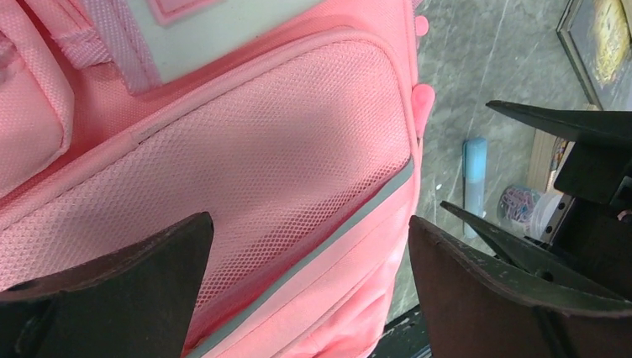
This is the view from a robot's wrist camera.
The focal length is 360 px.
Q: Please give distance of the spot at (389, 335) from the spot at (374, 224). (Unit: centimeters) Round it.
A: It's about 23cm.
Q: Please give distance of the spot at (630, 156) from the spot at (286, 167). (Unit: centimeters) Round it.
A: It's about 22cm.
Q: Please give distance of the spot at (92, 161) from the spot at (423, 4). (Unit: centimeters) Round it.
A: It's about 28cm.
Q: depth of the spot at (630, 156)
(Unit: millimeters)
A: 222mm or so.
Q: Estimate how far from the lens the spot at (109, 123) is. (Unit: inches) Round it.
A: 5in or so.
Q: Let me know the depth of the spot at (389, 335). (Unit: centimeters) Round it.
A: The depth is 39cm.
